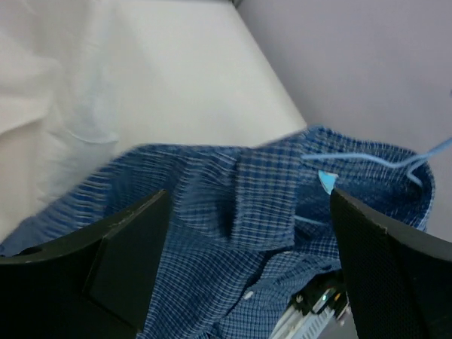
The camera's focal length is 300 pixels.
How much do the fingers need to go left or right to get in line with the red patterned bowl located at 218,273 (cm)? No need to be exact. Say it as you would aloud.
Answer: not visible
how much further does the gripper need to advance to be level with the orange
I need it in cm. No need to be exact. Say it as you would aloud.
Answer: not in frame
